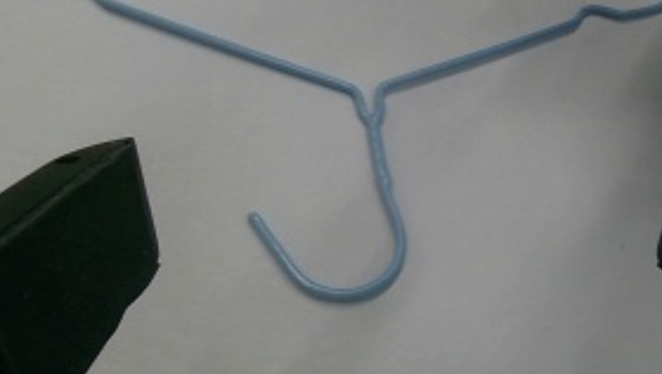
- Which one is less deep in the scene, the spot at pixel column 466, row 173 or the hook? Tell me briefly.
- Going with the hook.
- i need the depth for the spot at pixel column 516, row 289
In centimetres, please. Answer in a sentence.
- It's roughly 19.3 centimeters from the lens.
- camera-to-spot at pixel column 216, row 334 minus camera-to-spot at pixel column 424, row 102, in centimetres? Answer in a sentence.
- I'd say -6.3 centimeters.
